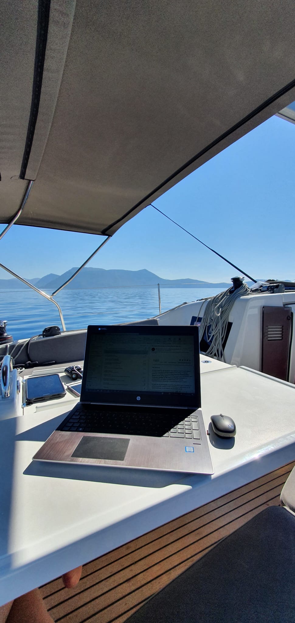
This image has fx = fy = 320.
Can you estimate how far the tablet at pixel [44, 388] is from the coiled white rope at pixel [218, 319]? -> The straight-line distance between the coiled white rope at pixel [218, 319] and the tablet at pixel [44, 388] is 50.3 inches.
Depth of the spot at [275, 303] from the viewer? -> The distance between the lens and the spot at [275, 303] is 77.8 inches.
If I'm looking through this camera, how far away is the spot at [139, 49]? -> Looking through the camera, the spot at [139, 49] is about 42.1 inches away.
